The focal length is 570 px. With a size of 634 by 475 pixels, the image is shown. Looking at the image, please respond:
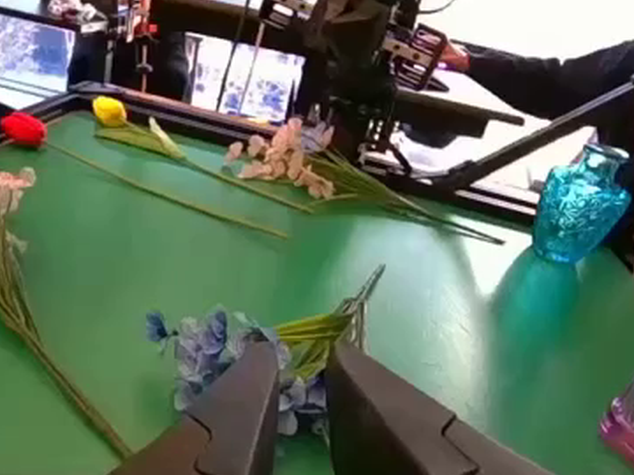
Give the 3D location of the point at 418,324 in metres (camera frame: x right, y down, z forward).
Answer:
(0.085, 0.075, 0.499)

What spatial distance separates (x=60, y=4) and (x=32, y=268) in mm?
2249

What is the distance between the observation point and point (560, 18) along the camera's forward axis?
3272 millimetres

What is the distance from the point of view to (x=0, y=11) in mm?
2142

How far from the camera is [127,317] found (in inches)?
15.53

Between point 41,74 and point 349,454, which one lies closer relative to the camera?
point 349,454

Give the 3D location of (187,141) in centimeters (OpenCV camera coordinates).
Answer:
(-17.8, -13.0, 76.8)

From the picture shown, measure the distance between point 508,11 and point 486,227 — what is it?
2822mm

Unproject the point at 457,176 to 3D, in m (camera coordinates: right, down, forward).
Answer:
(0.189, -0.083, 0.822)

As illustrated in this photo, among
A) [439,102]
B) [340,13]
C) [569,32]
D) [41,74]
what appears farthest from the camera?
[569,32]

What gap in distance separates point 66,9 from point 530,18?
7.802ft

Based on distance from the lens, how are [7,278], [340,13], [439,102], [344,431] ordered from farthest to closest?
[439,102], [340,13], [7,278], [344,431]

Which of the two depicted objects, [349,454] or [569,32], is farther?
[569,32]

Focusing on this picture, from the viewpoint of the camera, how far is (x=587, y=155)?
2.293 ft

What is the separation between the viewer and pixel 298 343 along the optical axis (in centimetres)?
36.8

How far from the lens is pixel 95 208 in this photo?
1.730 ft

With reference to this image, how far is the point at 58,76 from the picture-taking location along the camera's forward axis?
2635 millimetres

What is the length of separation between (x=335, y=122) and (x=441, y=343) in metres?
0.365

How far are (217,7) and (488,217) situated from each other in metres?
0.658

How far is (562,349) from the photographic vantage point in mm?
527

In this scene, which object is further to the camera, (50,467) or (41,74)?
(41,74)

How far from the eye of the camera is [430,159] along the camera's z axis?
2.925 feet

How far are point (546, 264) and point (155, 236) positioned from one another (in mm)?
458
